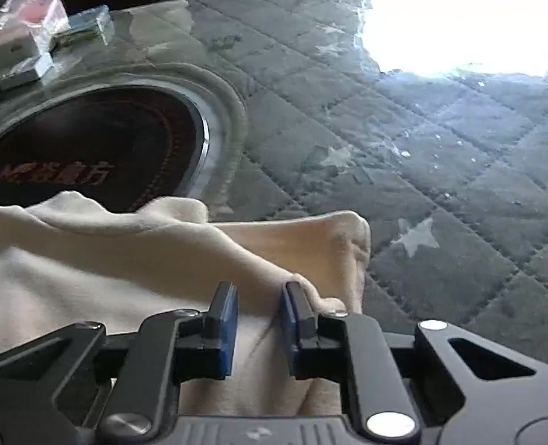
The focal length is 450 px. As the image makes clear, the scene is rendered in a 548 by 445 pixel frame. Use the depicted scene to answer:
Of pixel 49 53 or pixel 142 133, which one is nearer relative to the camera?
pixel 142 133

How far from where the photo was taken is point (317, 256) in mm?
185

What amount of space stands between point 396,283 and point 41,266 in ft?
0.546

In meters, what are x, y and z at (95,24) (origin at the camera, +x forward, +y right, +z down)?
(0.483, -0.221, -0.242)

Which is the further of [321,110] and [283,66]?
[283,66]

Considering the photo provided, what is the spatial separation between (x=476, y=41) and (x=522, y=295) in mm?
251

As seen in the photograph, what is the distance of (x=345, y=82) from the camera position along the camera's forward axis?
0.310 meters

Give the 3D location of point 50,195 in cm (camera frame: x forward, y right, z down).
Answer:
(27.9, -15.2, -1.7)

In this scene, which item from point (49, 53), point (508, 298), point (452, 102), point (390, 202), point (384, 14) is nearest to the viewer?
point (508, 298)

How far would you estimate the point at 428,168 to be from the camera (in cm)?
23.4

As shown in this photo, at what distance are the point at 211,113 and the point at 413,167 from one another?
5.93 inches

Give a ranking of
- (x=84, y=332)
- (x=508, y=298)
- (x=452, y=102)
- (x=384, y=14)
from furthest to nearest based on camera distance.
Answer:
(x=384, y=14), (x=452, y=102), (x=508, y=298), (x=84, y=332)

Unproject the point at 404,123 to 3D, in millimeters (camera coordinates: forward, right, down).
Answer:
(265, 81, -60)

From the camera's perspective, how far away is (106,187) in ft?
0.894

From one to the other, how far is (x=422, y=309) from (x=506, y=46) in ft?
0.866

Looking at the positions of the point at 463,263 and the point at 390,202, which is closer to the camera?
the point at 463,263

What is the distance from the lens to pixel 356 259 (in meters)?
0.183

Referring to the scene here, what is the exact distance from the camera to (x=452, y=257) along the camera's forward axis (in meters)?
0.192

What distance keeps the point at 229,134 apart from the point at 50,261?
0.140 meters

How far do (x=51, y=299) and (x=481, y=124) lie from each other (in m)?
0.256

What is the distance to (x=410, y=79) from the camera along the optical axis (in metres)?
0.301

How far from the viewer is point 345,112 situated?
0.284 metres

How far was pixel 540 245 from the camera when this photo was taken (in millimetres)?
186
